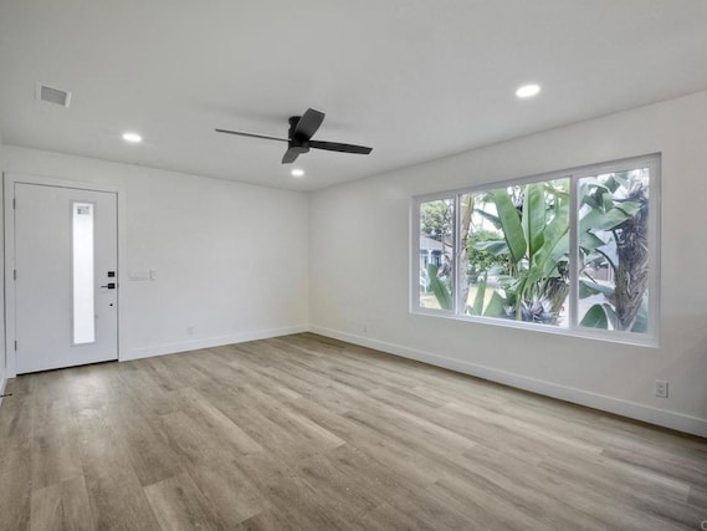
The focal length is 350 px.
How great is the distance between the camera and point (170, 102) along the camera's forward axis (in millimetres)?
2942

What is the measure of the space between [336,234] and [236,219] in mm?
1677

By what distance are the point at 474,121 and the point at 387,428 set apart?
2.87 meters

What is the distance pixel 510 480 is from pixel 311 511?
1234 millimetres

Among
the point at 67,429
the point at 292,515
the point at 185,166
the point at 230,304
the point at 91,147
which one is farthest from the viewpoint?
the point at 230,304

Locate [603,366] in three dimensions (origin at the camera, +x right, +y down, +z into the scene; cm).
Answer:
(227, 92, 328)

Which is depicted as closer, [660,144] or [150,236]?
[660,144]

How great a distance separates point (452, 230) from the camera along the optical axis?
461 cm

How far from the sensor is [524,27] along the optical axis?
2.05 meters

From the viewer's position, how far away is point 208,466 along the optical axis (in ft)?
7.63

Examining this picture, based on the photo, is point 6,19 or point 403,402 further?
point 403,402

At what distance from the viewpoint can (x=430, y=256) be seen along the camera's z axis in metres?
4.87

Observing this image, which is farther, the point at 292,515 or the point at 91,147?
the point at 91,147

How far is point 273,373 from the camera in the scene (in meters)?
4.26

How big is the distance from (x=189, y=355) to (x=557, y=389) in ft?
15.2

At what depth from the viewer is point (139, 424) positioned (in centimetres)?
290

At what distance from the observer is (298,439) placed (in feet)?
8.84

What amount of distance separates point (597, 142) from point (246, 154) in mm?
3715

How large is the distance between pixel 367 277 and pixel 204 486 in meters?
3.83

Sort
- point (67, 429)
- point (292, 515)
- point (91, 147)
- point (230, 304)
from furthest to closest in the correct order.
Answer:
1. point (230, 304)
2. point (91, 147)
3. point (67, 429)
4. point (292, 515)

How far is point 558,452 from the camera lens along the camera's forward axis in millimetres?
2552

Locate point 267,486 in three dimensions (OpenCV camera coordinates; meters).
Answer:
(-0.52, 1.34, 2.13)

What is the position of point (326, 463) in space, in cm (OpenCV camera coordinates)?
(-19, 133, 239)
